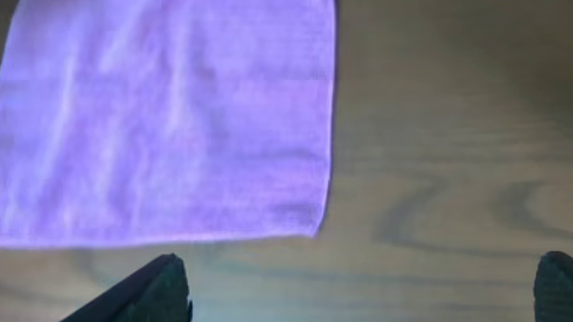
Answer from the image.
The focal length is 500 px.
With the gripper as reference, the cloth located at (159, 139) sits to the left.
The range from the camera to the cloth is 400 millimeters.
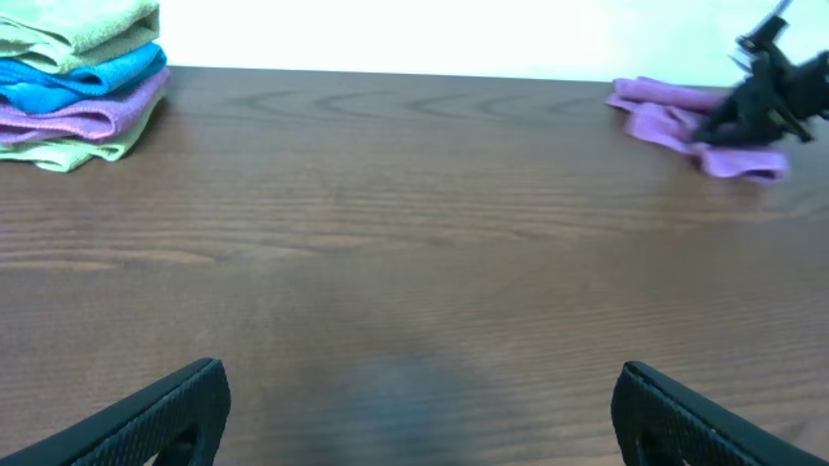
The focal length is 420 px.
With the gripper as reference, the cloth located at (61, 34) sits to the left.
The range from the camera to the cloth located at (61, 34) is 297 millimeters.
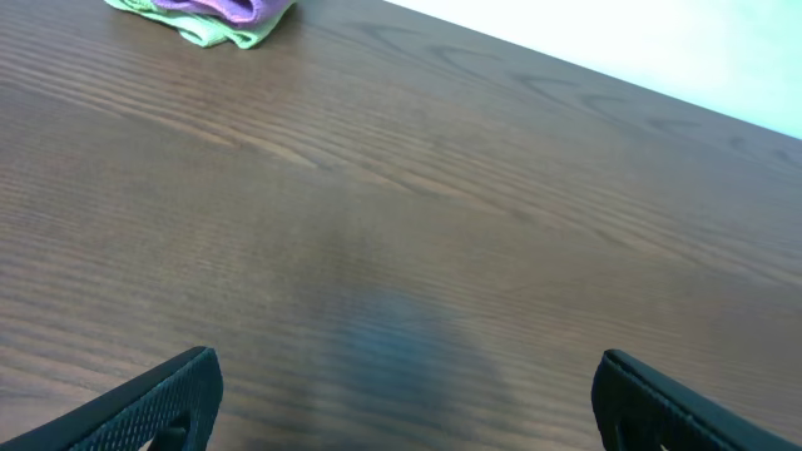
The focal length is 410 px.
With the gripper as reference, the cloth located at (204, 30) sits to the left.
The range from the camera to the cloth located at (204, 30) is 357 millimeters.
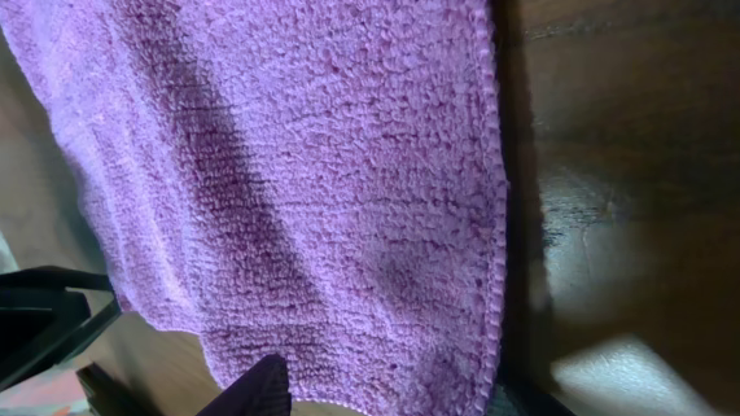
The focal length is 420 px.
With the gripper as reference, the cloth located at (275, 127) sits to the left.
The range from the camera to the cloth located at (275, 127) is 109 millimeters.
